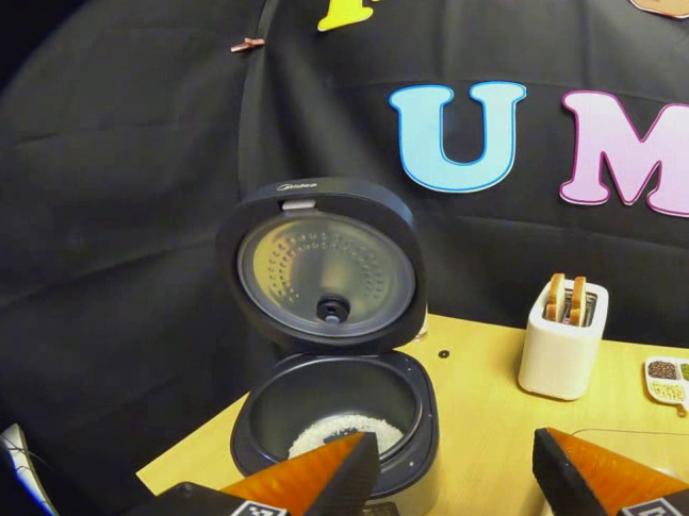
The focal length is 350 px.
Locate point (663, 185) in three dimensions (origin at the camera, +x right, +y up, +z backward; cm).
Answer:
(63.1, 19.7, -45.5)

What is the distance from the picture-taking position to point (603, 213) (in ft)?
1.814

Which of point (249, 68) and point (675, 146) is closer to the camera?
point (675, 146)

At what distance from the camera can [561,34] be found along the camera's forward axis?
48.7 centimetres

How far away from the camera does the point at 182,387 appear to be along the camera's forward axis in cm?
86.3

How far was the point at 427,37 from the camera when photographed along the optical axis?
2.180 feet

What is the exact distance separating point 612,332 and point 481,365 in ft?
1.165

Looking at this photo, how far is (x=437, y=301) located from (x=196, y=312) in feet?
2.232

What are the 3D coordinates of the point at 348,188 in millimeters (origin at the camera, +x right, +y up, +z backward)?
(1, 69, -299)

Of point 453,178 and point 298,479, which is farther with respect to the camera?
point 453,178

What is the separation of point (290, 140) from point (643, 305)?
1044 mm

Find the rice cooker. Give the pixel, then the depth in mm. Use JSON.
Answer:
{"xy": [332, 403], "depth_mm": 439}

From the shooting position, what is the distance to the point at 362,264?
1.197 ft

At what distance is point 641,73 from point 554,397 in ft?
2.585

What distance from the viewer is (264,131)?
37.79 inches

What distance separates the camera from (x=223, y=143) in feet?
3.038

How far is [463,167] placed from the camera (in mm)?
708
